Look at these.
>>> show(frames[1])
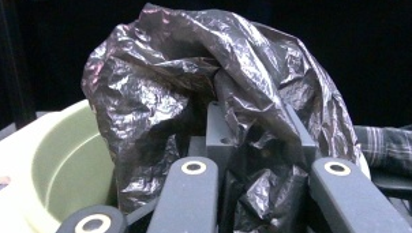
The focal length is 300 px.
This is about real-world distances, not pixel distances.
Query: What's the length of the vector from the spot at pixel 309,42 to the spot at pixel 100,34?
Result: Straight line: 101.7 cm.
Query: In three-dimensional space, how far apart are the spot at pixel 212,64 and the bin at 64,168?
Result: They're about 16.0 cm apart.
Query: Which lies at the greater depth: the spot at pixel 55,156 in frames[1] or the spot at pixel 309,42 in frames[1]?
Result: The more distant is the spot at pixel 309,42 in frames[1].
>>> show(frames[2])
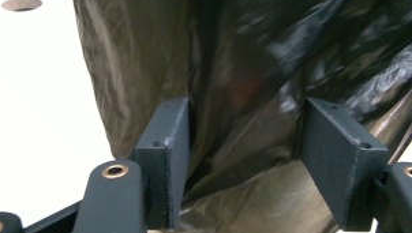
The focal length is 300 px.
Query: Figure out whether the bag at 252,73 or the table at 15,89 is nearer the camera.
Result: That's the bag.
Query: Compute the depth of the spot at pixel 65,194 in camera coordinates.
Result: It's roughly 22.0 cm from the lens.
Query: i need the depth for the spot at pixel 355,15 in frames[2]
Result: That's 8.1 cm.
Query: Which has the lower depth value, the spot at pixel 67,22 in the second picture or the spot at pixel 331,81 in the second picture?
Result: That's the spot at pixel 331,81 in the second picture.
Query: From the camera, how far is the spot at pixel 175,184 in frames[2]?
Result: It's roughly 7.8 cm from the lens.
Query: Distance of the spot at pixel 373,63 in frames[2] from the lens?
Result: The camera is 9.1 cm from the spot at pixel 373,63 in frames[2].
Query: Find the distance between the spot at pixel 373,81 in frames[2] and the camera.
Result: Somewhere near 9.5 cm.
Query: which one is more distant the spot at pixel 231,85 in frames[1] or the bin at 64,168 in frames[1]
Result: The bin at 64,168 in frames[1], by depth.
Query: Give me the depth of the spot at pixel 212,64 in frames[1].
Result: That's 11.1 cm.
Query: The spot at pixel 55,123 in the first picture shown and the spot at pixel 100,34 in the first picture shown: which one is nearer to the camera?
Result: Should be the spot at pixel 55,123 in the first picture shown.
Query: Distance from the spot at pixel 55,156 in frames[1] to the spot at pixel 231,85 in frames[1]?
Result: Approximately 16.0 cm.
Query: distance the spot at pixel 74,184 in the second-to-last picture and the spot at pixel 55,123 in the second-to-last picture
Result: 4.9 cm
